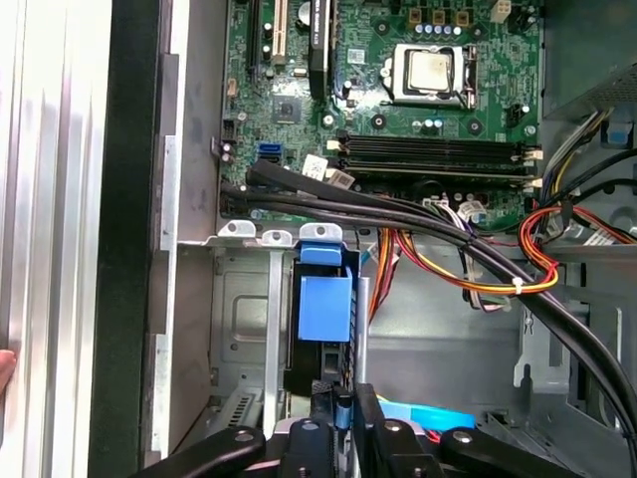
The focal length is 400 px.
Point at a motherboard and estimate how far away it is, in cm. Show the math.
Pixel: (410, 97)
Edges: (224, 114), (537, 114)
Size in the image = 537 - 224 = 313 px
Physical size ≈ 24.6 cm
Distance from the camera = focal length × physical size / size in the image = 400 × 24.6 / 313 = 31.4 cm
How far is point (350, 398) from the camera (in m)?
0.146
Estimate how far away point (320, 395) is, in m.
0.154
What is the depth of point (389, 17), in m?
0.307
